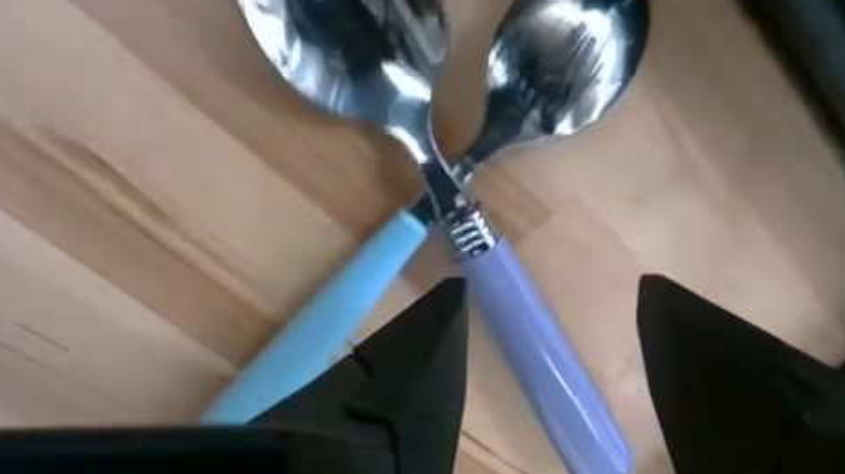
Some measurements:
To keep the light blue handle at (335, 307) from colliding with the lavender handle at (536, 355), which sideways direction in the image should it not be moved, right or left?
right
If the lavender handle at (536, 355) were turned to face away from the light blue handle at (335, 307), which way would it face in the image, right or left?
right
